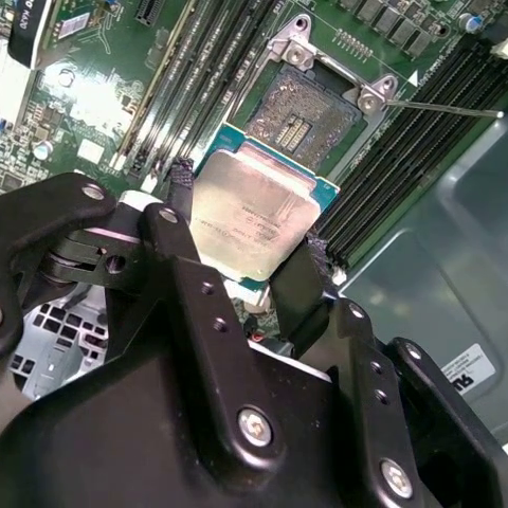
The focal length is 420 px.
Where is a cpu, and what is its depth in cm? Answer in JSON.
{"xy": [265, 212], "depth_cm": 14.1}
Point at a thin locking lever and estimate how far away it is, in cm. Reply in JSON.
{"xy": [448, 107], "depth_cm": 21.3}
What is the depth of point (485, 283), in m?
0.19
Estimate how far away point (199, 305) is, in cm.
8.0
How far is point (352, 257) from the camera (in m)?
0.28
